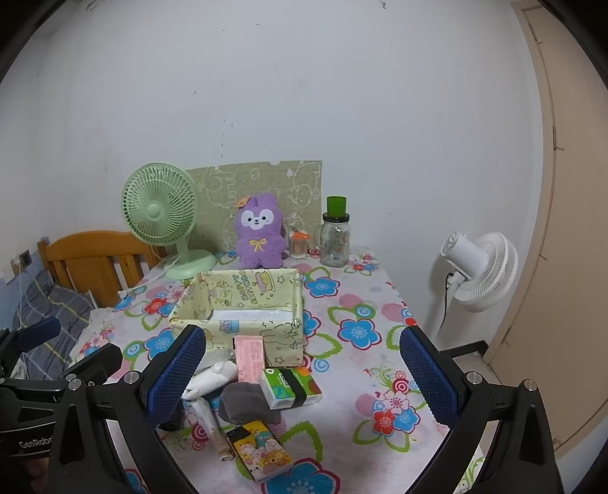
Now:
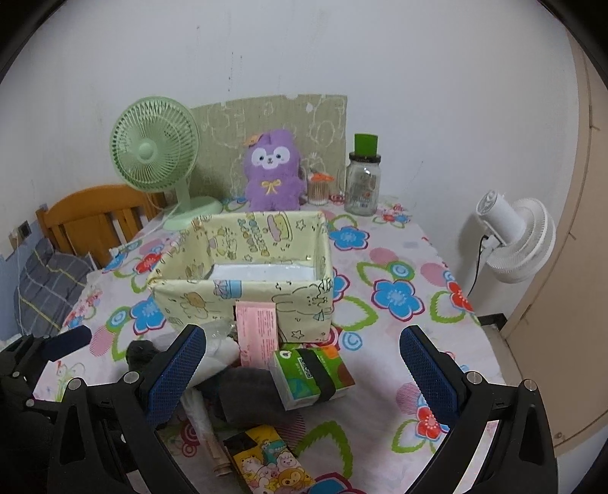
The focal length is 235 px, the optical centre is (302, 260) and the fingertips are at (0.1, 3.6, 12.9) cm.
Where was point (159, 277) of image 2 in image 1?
[177, 318]
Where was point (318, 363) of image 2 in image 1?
[294, 377]
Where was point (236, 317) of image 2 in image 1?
[235, 346]
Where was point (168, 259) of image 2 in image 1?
[181, 304]
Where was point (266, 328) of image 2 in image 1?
[256, 353]
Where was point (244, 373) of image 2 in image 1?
[240, 385]
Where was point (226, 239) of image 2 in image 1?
[223, 290]
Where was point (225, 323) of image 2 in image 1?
[226, 352]
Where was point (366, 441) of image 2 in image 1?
[332, 435]
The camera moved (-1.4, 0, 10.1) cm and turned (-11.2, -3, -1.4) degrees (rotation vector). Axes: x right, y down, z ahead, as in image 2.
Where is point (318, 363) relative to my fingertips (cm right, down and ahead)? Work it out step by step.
In image 1: (294, 377)
Lens distortion: too large to triangulate
Estimated depth ≈ 20.5 cm
Right of the camera ≈ 1.5 cm
Down from the camera ≈ 9.7 cm
Offset = (right, down, depth) - fingertips = (1.5, 9.7, 20.5) - (0.1, 3.6, 12.9) = (1.4, 6.1, 7.6) cm
Between the fingers? no
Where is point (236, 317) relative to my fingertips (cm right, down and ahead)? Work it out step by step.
In image 1: (235, 346)
Lens distortion: too large to triangulate
Estimated depth ≈ 21.6 cm
Right of the camera ≈ -6.3 cm
Down from the camera ≈ 5.5 cm
Offset = (right, down, depth) - fingertips = (-6.3, 5.5, 21.6) - (0.1, 3.6, 12.9) = (-6.4, 1.9, 8.7) cm
Between the fingers? no
